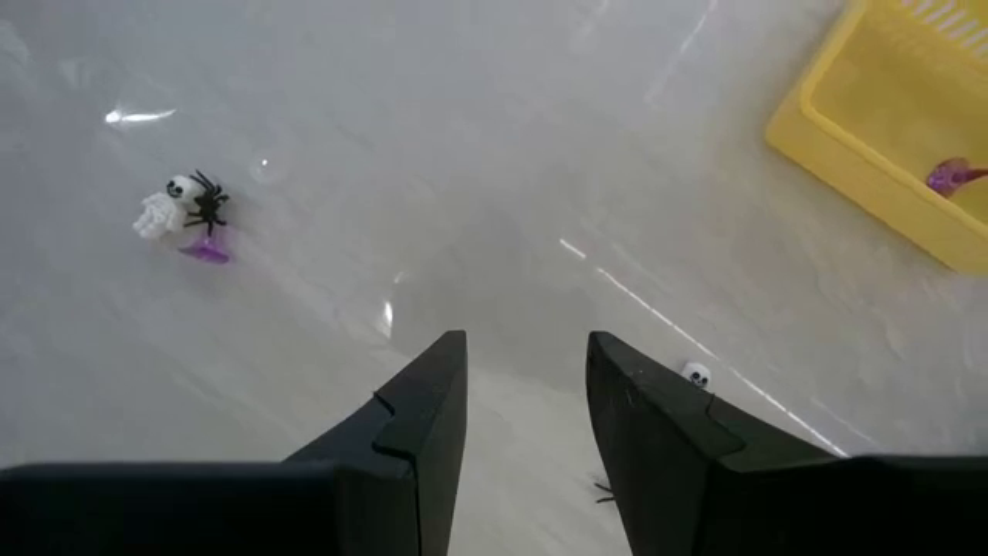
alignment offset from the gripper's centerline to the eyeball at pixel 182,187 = 15.9 centimetres left, then 1.2 centimetres up
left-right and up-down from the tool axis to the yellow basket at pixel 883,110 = 18.5 centimetres right, then 4.7 centimetres up
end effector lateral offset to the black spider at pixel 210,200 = 14.7 centimetres left
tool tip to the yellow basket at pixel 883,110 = 25.3 centimetres
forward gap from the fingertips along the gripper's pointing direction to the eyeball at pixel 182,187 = 14.3 centimetres
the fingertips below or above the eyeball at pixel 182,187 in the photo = below
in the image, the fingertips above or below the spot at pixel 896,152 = below
